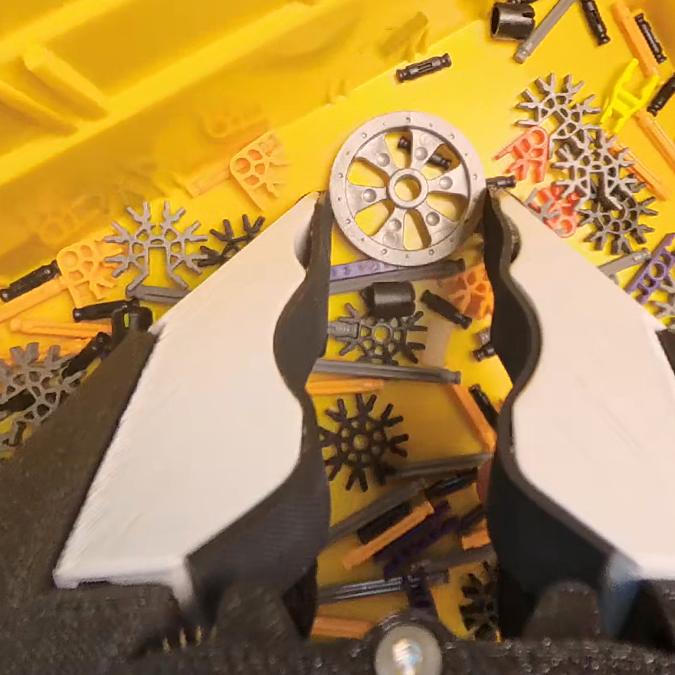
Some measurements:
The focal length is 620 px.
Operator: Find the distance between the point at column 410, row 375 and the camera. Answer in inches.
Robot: approx. 6.1 in
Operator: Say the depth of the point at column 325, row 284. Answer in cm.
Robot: approx. 12.1 cm
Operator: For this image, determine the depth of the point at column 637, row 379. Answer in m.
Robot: approx. 0.081 m
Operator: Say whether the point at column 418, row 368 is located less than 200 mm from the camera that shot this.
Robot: yes
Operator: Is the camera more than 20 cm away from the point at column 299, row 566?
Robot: no
